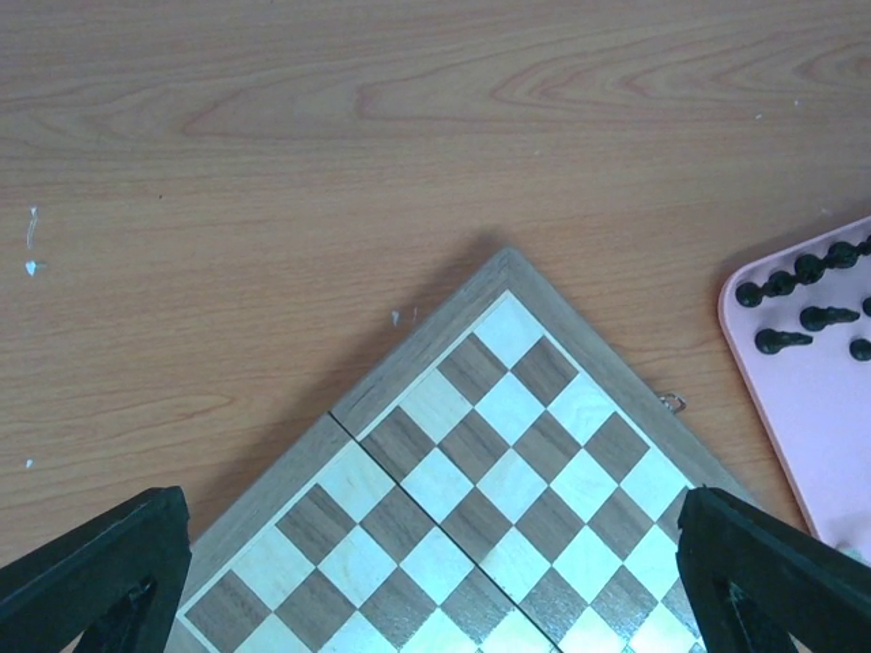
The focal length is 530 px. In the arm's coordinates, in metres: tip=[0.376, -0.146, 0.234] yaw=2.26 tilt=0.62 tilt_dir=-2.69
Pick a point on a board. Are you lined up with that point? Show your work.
Board: pixel (482, 502)
Where the gripper would land if it went straight down: (372, 453)
Error right in the picture ≈ 0.060 m
Error up in the picture ≈ -0.026 m
Picture right, in the arm's axes = (cos(yaw), sin(yaw)) = (cos(2.26), sin(2.26)) = (-0.636, 0.772)
Picture up, in the arm's axes = (-sin(yaw), cos(yaw)) = (-0.772, -0.636)
Move = error right × picture right + error up × picture up = 0.060 × (-0.636, 0.772) + (-0.026) × (-0.772, -0.636) = (-0.018, 0.063) m
Goal = tip + move = (0.376, -0.146) + (-0.018, 0.063) = (0.358, -0.083) m
Length of the move = √((-0.018)² + 0.063²) = 0.066 m
Lined up (within 0.02 m)? 0.066 ≥ 0.02, so no
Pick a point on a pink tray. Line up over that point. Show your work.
Pink tray: pixel (809, 391)
Where the gripper would land if it went straight down: (372, 453)
Error right in the picture ≈ 0.295 m
Error up in the picture ≈ 0.037 m
Picture right, in the arm's axes = (cos(yaw), sin(yaw)) = (cos(2.26), sin(2.26)) = (-0.636, 0.772)
Picture up, in the arm's axes = (-sin(yaw), cos(yaw)) = (-0.772, -0.636)
Move = error right × picture right + error up × picture up = 0.295 × (-0.636, 0.772) + 0.037 × (-0.772, -0.636) = (-0.216, 0.204) m
Goal = tip + move = (0.376, -0.146) + (-0.216, 0.204) = (0.160, 0.058) m
Length of the move = √((-0.216)² + 0.204²) = 0.297 m
Lined up already (within 0.02 m)? 0.297 ≥ 0.02, so no
